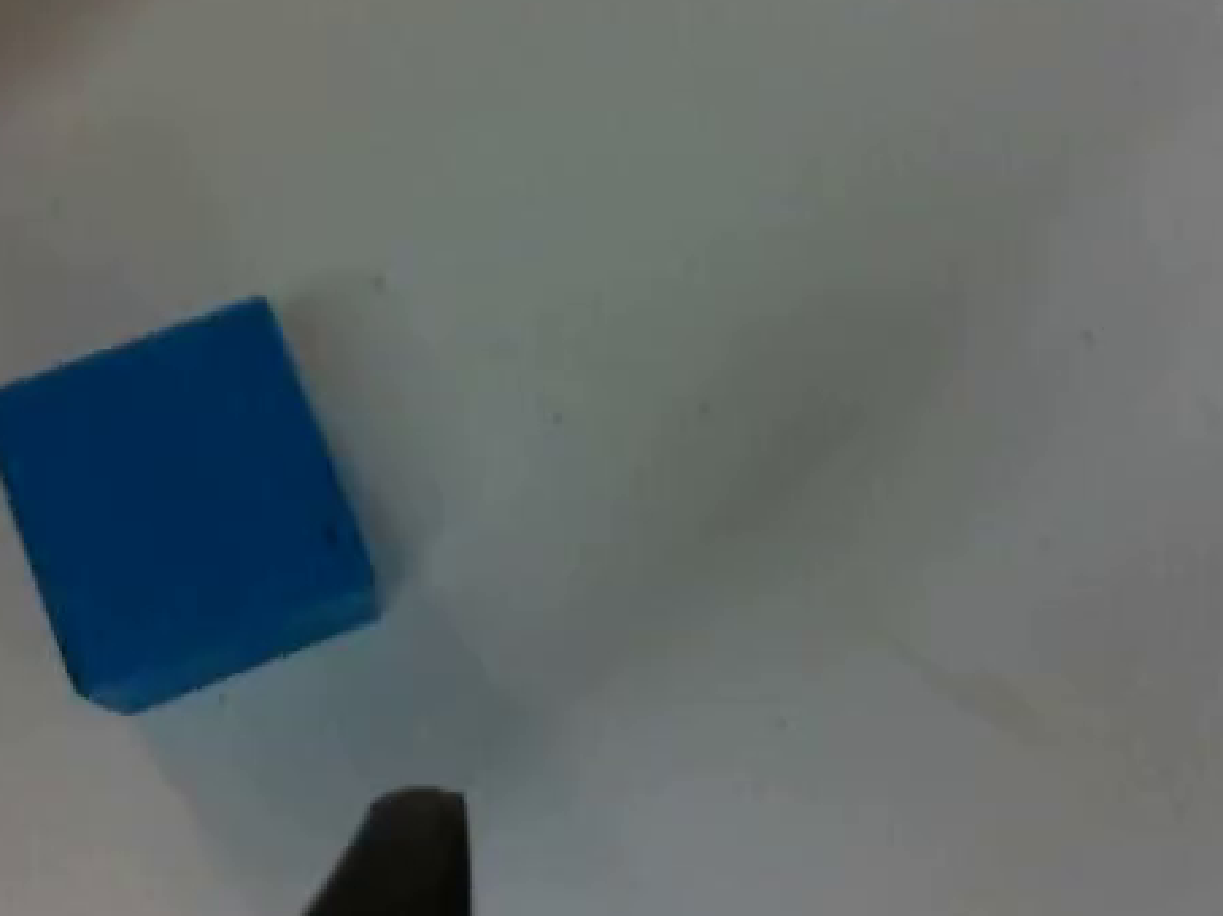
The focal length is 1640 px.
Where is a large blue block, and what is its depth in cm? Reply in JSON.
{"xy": [184, 522], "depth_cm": 26.1}
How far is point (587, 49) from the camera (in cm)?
33.4
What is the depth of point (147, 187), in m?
0.32
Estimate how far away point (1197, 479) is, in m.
0.32
